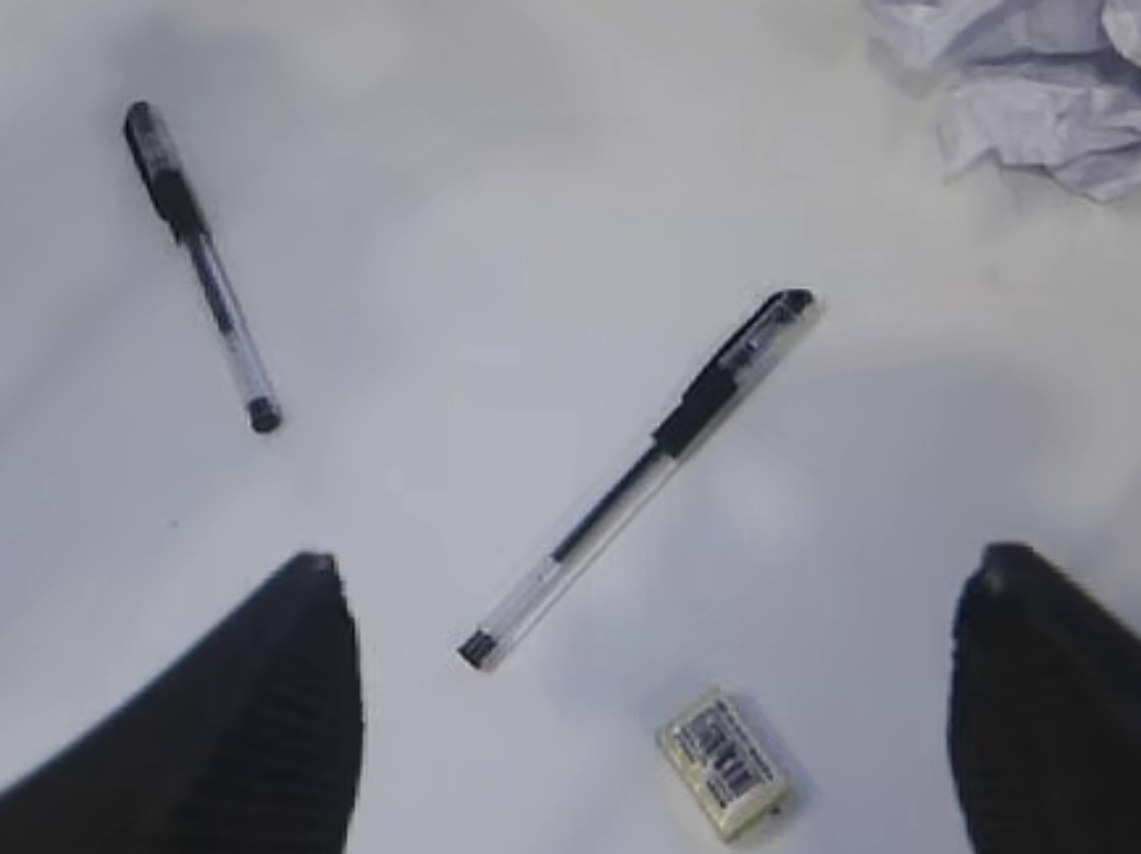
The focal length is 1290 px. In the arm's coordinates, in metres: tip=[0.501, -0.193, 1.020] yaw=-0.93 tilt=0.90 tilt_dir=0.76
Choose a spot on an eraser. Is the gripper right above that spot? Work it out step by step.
Eraser: pixel (721, 763)
Going straight down, the gripper lands at: (762, 822)
Error right in the image ≈ -0.009 m
Error up in the image ≈ 0.014 m
Image right, in the arm's axes = (cos(yaw), sin(yaw)) = (cos(-0.93), sin(-0.93)) = (0.598, -0.802)
Image up, in the arm's axes = (-sin(yaw), cos(yaw)) = (0.802, 0.598)
Move = error right × image right + error up × image up = -0.009 × (0.598, -0.802) + 0.014 × (0.802, 0.598) = (0.006, 0.016) m
Goal = tip + move = (0.501, -0.193) + (0.006, 0.016) = (0.507, -0.177) m
Distance to move = √(0.006² + 0.016²) = 0.017 m
Lined up (within 0.02 m)? 0.017 < 0.02, so yes
